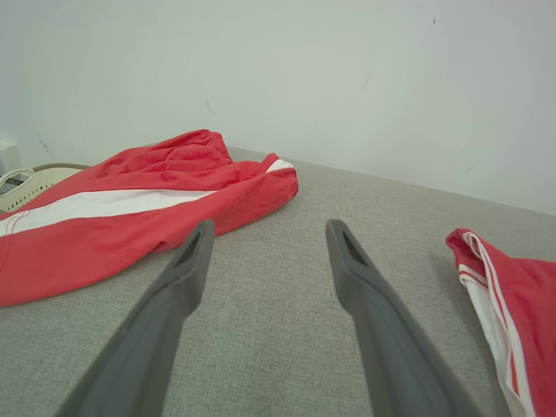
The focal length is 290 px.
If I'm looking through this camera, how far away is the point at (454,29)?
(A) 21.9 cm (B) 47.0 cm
B
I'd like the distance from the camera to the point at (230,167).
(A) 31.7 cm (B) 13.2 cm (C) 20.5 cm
A
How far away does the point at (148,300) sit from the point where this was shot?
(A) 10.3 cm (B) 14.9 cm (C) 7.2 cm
C
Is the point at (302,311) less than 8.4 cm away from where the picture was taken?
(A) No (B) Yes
A
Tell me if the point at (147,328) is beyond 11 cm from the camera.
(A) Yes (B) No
B
